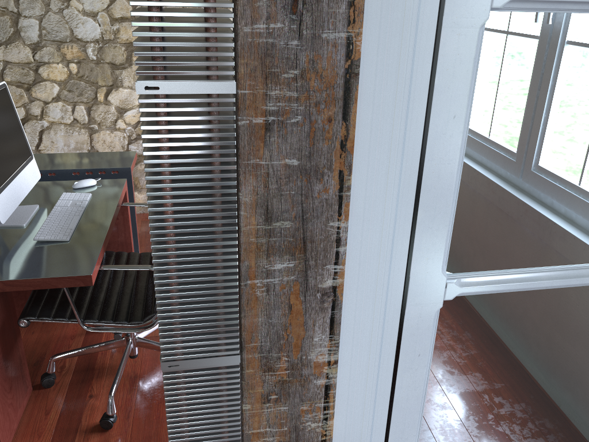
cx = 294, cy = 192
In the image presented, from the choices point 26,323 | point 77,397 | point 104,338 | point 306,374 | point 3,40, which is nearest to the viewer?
point 306,374

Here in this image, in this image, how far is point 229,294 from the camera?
2.32 feet

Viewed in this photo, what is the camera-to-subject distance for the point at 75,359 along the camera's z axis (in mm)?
2310

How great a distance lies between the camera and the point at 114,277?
6.99 feet

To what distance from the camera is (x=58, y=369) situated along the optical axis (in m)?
2.25

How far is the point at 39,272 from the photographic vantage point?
1.62 m

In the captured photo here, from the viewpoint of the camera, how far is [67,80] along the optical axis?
336 centimetres

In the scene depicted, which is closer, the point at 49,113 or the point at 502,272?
the point at 502,272

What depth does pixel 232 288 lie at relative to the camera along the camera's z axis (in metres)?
0.70

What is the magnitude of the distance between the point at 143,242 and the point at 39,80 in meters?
1.25

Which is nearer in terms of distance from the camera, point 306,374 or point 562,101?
point 562,101

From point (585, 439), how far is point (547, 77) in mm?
755

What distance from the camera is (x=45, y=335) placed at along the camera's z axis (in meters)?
2.46

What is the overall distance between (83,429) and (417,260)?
175cm

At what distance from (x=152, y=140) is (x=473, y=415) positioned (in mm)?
750

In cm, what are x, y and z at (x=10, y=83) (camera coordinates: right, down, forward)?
(-184, -71, 330)

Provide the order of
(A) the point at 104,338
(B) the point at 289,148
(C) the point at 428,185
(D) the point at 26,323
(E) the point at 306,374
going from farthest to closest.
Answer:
1. (A) the point at 104,338
2. (D) the point at 26,323
3. (E) the point at 306,374
4. (C) the point at 428,185
5. (B) the point at 289,148

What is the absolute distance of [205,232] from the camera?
67 centimetres

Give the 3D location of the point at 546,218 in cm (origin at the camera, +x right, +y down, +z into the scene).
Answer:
(39, 4, 79)

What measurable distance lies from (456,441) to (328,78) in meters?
0.73

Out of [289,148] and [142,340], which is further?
[142,340]

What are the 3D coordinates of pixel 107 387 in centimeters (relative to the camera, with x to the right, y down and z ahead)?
(-79, 83, 216)

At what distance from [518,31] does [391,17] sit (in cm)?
18
